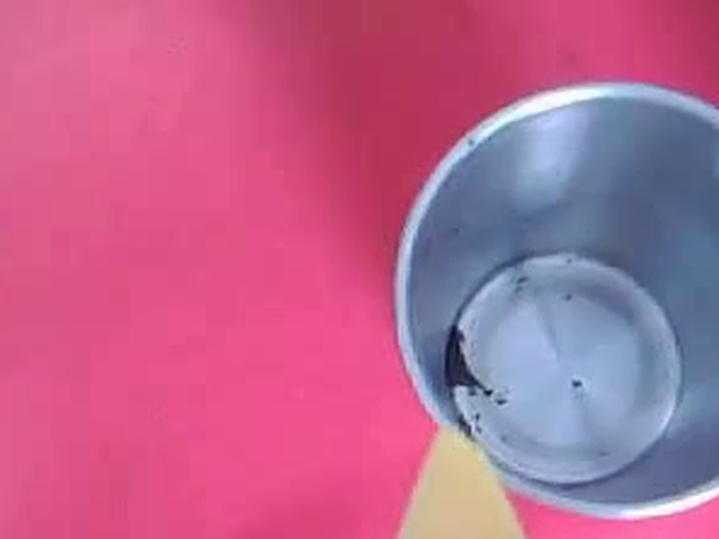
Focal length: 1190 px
[request] Give me the depth of the point at [83, 319]. Say it as you would aloud.
[reply] Twenty-nine centimetres
[request] Looking at this photo, what's the depth of the point at [256, 411]? Say it as you would aloud.
[reply] Twenty-eight centimetres
[request] how far away is the point at [431, 117] from the camera in this shot
Say it as you would aloud.
[reply] Thirty centimetres
[request] Can you measure the point at [431, 117] to the point at [661, 319]? Say it as you would aloud.
[reply] Seven centimetres
[request] Depth to the point at [528, 336], please. Say it as you would aloud.
[reply] Twenty-nine centimetres
[request] Please report the distance between the lens and the point at [661, 319]. Say it as you would aloud.
[reply] Twenty-eight centimetres
[request] distance from the point at [615, 280] to the point at [256, 411]? Say it as you would aloud.
[reply] Nine centimetres
[request] From the camera, how far is the point at [615, 280]? Say it as you would aloud.
[reply] Twenty-nine centimetres
